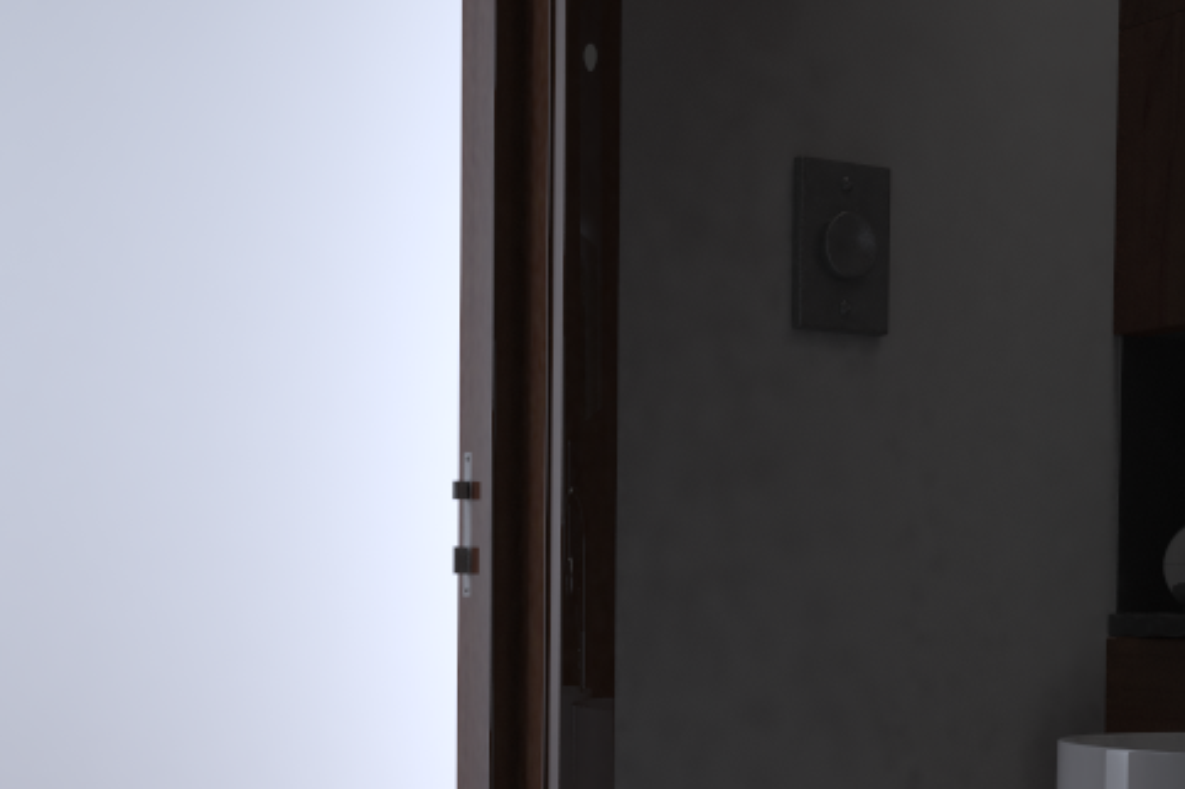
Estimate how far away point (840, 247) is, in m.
2.102
